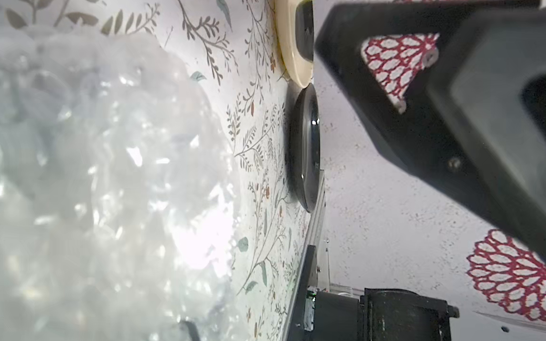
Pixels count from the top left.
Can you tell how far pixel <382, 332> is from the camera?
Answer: 0.397 m
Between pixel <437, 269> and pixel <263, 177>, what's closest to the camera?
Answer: pixel <263, 177>
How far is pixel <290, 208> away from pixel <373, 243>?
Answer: 0.395 m
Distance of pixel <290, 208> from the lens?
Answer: 0.370 m
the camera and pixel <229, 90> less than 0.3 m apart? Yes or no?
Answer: yes
